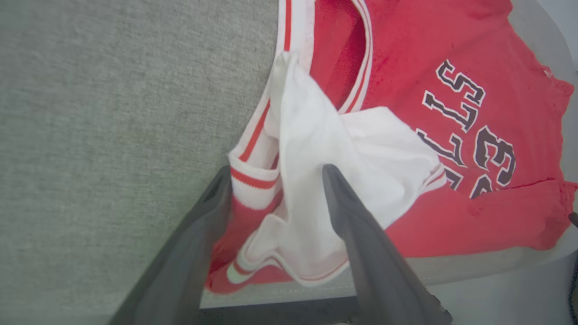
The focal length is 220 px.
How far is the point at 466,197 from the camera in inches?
7.52

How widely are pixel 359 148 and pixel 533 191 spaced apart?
0.880ft

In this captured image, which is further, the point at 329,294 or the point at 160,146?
the point at 329,294

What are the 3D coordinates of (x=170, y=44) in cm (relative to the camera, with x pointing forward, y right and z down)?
(11.0, -5.9, -5.4)

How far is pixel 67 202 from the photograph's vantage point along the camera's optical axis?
9.4cm

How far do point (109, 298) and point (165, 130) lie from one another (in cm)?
8.8

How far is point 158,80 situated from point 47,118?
4.9cm

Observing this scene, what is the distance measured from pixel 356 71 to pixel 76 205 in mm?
169

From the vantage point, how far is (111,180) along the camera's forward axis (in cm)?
10.1

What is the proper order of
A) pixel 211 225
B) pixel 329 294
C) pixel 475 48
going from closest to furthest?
pixel 211 225 < pixel 329 294 < pixel 475 48

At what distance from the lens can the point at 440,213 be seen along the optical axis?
174 millimetres

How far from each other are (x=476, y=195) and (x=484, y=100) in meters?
0.092

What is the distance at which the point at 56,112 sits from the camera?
3.63 inches

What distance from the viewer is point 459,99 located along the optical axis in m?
0.192

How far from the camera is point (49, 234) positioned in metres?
0.092

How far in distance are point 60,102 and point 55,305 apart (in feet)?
0.308

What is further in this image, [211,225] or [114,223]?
[114,223]

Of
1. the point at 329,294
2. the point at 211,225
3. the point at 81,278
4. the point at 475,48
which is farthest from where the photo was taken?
the point at 475,48

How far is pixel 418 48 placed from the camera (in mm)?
171

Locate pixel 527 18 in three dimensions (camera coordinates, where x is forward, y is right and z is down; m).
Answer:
(0.285, 0.336, -0.187)

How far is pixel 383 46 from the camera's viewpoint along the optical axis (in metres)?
0.158

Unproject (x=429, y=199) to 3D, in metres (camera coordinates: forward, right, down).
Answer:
(0.167, 0.108, 0.036)

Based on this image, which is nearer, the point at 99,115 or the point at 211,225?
the point at 211,225
